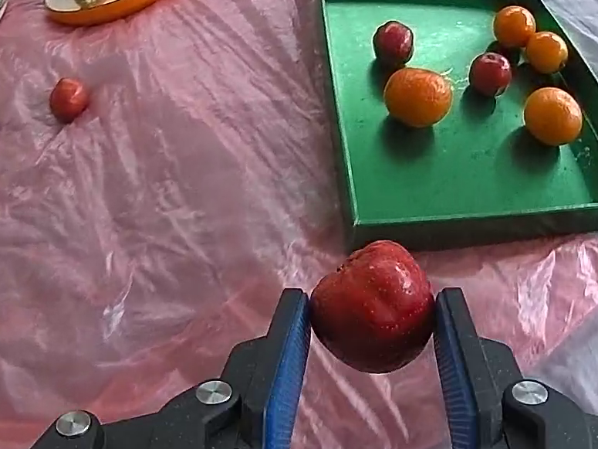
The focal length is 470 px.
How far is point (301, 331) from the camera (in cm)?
10.7
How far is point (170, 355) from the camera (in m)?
0.220
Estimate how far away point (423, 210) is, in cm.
29.3
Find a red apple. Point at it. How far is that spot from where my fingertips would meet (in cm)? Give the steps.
Where the fingertips would meet: at (365, 303), depth ≈ 13.1 cm
Red apple: at (373, 318), depth ≈ 10.8 cm
Forward = object depth - fingertip depth = 10.8 - 13.1 = -2.3 cm
Right of the fingertips ≈ 0.2 cm
Down from the fingertips ≈ -0.2 cm
Total distance = √(forward² + right² + down²) = √((-2.3)² + 0.2² + (-0.2)²) = 2.3 cm
